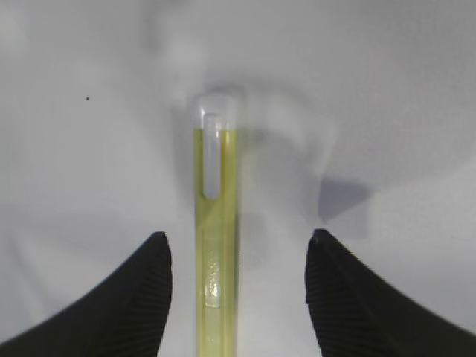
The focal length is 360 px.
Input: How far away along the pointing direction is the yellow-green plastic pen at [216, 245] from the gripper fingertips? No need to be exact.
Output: around 2 cm
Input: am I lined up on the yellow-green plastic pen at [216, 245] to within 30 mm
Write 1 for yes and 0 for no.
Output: 1
